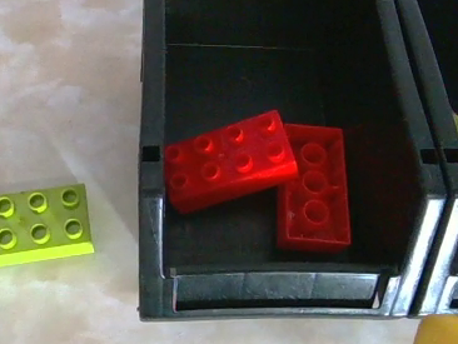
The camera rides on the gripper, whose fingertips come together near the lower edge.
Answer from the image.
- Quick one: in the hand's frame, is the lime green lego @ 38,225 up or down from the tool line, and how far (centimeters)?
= down 6.1
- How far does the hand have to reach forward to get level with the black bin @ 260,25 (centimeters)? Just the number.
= 23.3
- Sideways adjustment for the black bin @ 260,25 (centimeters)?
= right 5.6
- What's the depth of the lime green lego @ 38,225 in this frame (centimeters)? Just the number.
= 23.6
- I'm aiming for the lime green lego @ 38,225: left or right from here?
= left
